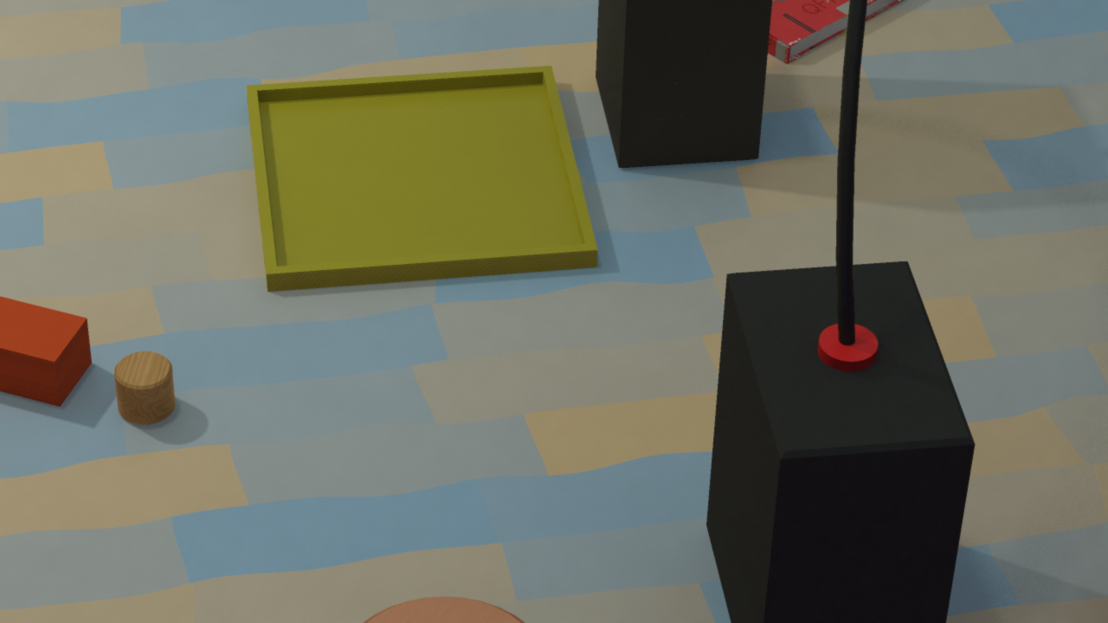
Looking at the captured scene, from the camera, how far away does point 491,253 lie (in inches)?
51.26

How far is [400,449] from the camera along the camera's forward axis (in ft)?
3.984

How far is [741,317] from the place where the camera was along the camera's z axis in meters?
1.072

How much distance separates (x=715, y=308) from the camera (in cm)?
129.2

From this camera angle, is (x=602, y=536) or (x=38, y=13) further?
(x=38, y=13)

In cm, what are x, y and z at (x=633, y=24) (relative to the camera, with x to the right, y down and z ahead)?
(3.7, -13.4, 131.5)

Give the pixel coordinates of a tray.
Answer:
(416, 178)

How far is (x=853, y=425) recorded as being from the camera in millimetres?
1025

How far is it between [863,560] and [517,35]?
48.5 centimetres

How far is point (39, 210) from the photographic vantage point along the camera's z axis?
133.5cm

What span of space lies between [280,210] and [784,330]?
35.0 cm

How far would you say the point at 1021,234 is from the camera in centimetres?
133.9

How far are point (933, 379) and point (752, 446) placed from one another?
7.3cm

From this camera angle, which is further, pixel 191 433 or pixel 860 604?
pixel 191 433

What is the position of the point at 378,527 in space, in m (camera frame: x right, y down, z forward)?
(-0.073, 0.090, 1.178)

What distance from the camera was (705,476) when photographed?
1206 mm

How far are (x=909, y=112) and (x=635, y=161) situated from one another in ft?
0.484

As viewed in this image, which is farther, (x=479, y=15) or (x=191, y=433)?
(x=479, y=15)
